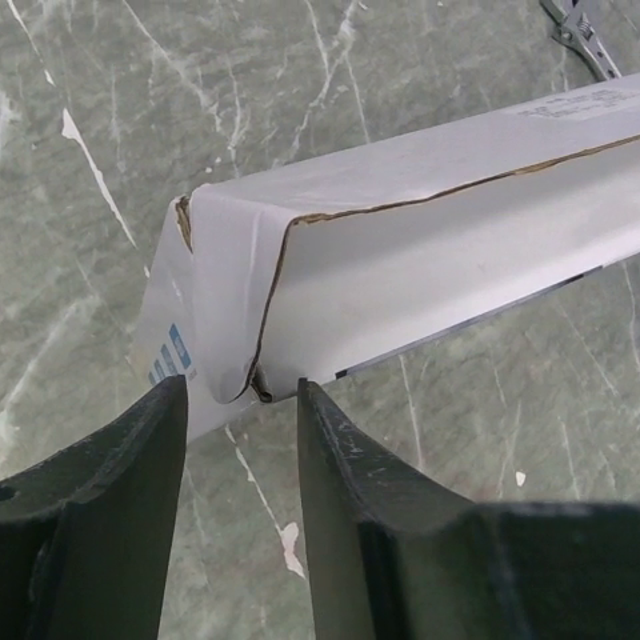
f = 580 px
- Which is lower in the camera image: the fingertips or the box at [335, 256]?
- the fingertips
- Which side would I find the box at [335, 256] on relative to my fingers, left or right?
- right
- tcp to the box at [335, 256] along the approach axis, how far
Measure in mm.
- about 40 millimeters
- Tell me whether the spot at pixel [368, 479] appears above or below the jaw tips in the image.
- below
